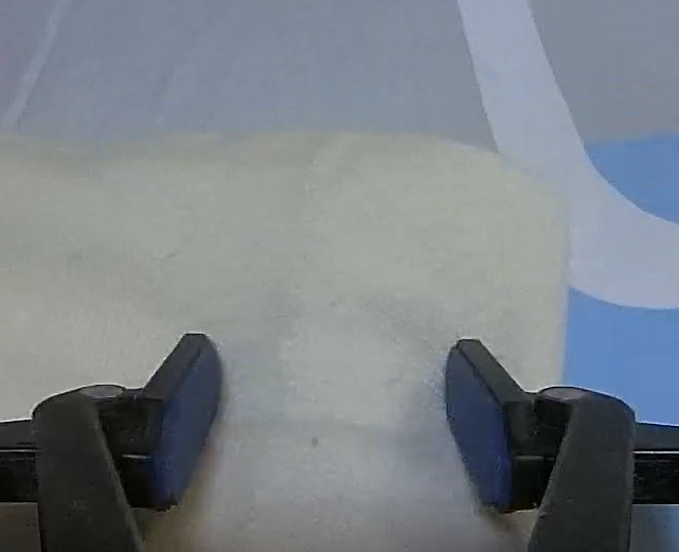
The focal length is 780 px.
1. Measured from the camera, is the point at [106, 183] farther than the point at [673, 349]?
a) No
b) Yes
b)
2. camera to the point at [534, 199] distance pls
a) 3.9 inches
b) 7.3 inches
b)
3. Checking: how far is the point at [212, 101] from my camera right now?
a) 9.4 inches
b) 5.4 inches
a)
4. What depth would a depth sensor at the camera report for the point at [620, 468]?
a) 3.2 inches
b) 6.3 inches
a)
5. Give the depth of the point at [534, 353] relative to the camera.
a) 6.1 inches
b) 3.9 inches
c) 9.4 inches
a)
